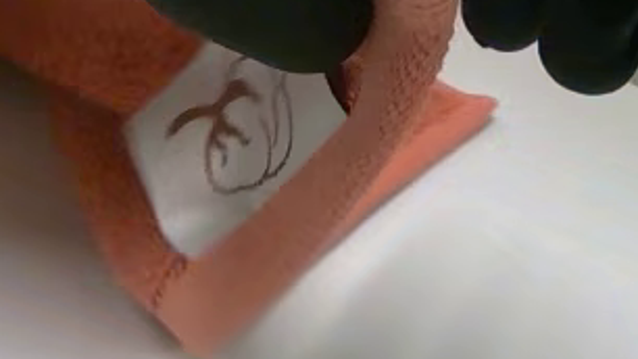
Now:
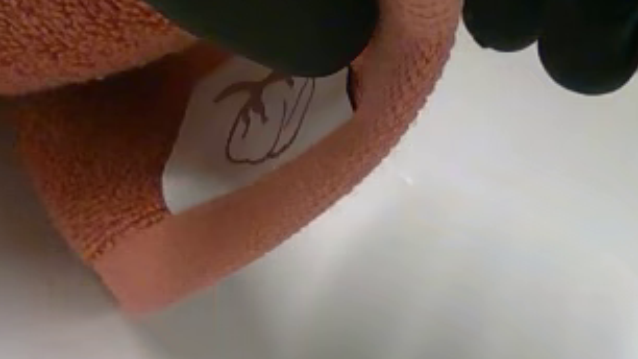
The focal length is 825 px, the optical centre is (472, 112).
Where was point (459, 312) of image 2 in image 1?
out of view
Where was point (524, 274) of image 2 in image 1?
[624, 345]
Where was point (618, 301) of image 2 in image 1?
out of view
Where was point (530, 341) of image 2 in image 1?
out of view
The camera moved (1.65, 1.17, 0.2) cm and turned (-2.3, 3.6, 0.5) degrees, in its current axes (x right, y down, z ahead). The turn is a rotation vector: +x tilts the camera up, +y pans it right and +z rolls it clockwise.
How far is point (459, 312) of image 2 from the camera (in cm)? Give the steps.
Same point in image 1: out of view, so can't triangulate
Estimated depth ≈ 24.6 cm
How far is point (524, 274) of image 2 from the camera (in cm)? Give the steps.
Same point in image 1: (624, 345)
Lens distortion: small
Corrected for the turn = (624, 345) rotated by (2.3, -3.6, -0.5) degrees = (571, 307)
Shift in x = 571 − 524 = 47 px
Pixels from centre = 571 − 472 = 99 px
Depth = (focal length × move right − pixels from centre × move ahead) ÷ shift = (825 × 1.65 − 99 × 0.2) ÷ 47 = (1361.25 − 19.8) ÷ 47 = 1341.45 ÷ 47 = 28.5 cm
